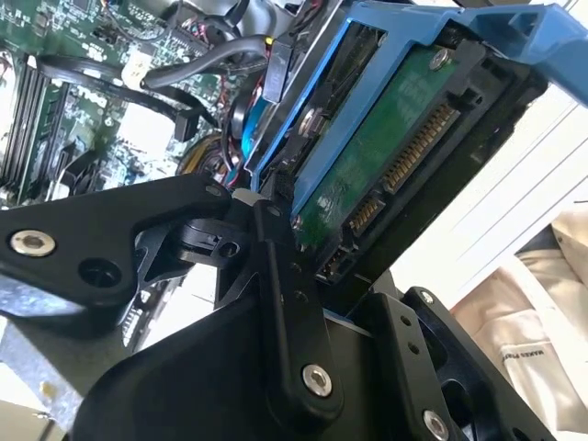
Q: Which is the more faraway one, pixel (30, 93) or pixel (333, 125)? Reply in plain English.
A: Pixel (30, 93) is more distant.
Q: Measured from the camera, is pixel (316, 335) farther than pixel (454, 289)?
A: No.
Q: Roughly how far is pixel (454, 289) from pixel (400, 344) in the actual scene? Reply in plain English.
A: Best guess: 45.6 cm.
Q: Nearer to camera: pixel (323, 45), or pixel (400, 344)? Reply in plain English.
A: Pixel (400, 344) is in front.
Q: Length of the straight line joining pixel (323, 45) and pixel (30, 93)? Reply in plain English.
A: Best guess: 28.1 cm.
Q: I want to know how far pixel (526, 416) is from pixel (333, 125). Reply in plain English.
A: Straight line: 10.4 cm.
Q: What's the camera's distance to pixel (526, 416)? Reply in plain English.
A: 8.5 cm from the camera.
